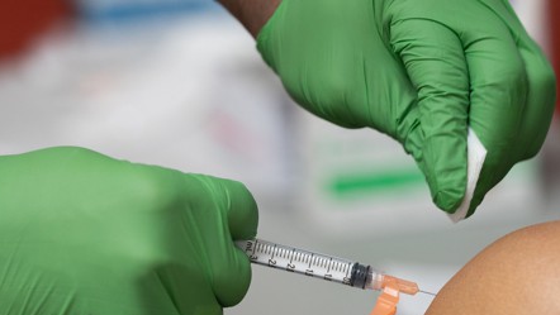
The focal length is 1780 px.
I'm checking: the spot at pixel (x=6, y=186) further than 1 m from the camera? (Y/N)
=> N
